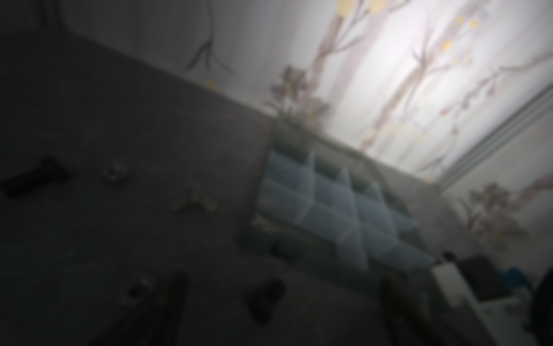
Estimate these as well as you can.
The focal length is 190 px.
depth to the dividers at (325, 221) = 0.276 metres
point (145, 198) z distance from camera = 0.227 metres
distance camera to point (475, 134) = 0.656 metres
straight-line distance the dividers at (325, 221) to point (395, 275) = 0.157 metres
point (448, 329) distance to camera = 0.061 metres
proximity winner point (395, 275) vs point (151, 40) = point (395, 275)
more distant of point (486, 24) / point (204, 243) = point (486, 24)
